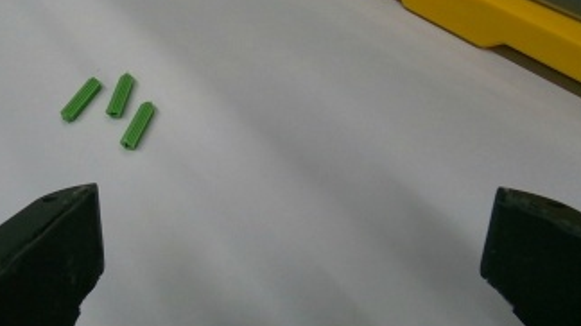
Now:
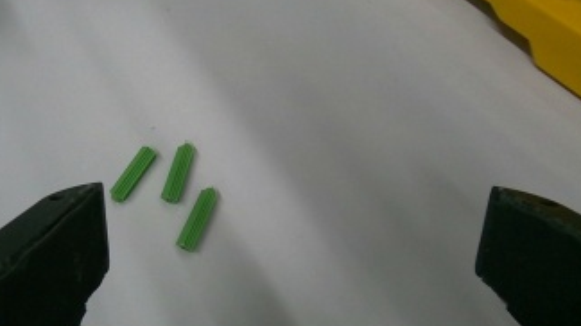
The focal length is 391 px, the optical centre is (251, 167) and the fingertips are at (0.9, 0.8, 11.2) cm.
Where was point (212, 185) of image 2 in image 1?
[149, 100]
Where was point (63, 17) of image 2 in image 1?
out of view
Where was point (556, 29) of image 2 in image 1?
out of view
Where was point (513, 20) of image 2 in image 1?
out of view
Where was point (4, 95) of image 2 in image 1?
out of view
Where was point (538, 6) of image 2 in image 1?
out of view
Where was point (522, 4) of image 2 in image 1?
out of view
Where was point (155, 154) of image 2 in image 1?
[99, 85]
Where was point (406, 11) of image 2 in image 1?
out of view
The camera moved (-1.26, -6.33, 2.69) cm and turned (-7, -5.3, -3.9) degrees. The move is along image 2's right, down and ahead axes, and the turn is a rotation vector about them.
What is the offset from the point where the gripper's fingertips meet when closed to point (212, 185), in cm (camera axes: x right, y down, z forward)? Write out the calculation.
Match in image 1: (149, 100)
Lens distortion: small
Without the rotation = (149, 100) rotated by (7, 5.3, 3.9) degrees = (191, 46)
Parallax in y = 46 − 185 = -139 px
Pixels from centre = 46 − 167 = -121 px
Depth = (focal length × move down − pixels from centre × move ahead) ÷ parallax = (391 × (-6.33) − (-121) × 2.69) ÷ (-139) = (-2475.03 − (-325.49)) ÷ (-139) = -2149.54 ÷ (-139) = 15.5 cm
Right of the camera = (x − centre x) × depth ÷ focal length = (212 − 251) × 15.5 ÷ 391 = -1.5 cm
Down from the camera = (y − centre y) × depth ÷ focal length = (185 − 167) × 15.5 ÷ 391 = 0.7 cm
From the fingertips = (right, down, depth) − fingertips = (-1.5, 0.7, 15.5) − (0.9, 0.8, 11.2) = (-2.4, -0.1, 4.3) cm
Between the fingers? no
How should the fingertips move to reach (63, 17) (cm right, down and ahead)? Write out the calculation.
Match in image 1: out of view, so can't triangulate
Depth by eye ≈ 20.9 cm
Right of the camera ≈ -10.1 cm
Down from the camera ≈ -8.2 cm
From the fingertips = (right, down, depth) − fingertips = (-10.1, -8.2, 20.9) − (0.9, 0.8, 11.2) = (-11.0, -9.0, 9.7) cm
Between the fingers? no
